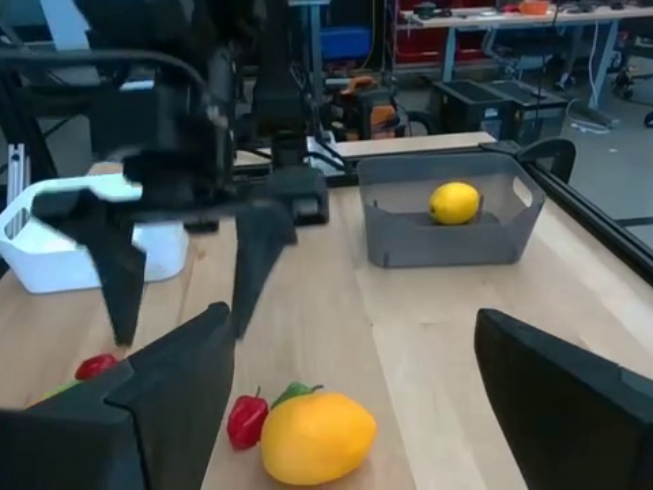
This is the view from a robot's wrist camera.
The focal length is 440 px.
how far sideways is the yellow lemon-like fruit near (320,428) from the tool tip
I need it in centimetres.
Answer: Roughly 1cm left for the yellow lemon-like fruit near (320,428).
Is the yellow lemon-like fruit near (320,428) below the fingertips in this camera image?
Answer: Yes.
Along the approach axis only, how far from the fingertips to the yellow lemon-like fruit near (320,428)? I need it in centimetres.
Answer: Approximately 13cm.
